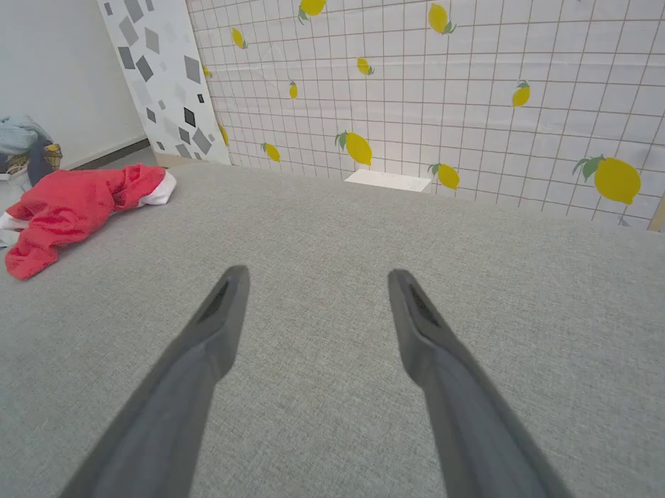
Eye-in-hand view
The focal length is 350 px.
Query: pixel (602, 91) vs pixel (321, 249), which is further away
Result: pixel (602, 91)
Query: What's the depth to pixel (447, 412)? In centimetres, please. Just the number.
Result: 7.0
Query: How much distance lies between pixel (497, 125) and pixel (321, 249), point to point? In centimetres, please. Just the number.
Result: 62.7
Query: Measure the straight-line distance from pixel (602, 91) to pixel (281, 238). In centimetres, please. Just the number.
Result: 66.7
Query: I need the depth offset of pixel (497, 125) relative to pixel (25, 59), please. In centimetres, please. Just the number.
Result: -57.7
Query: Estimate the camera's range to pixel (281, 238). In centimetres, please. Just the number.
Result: 34.9
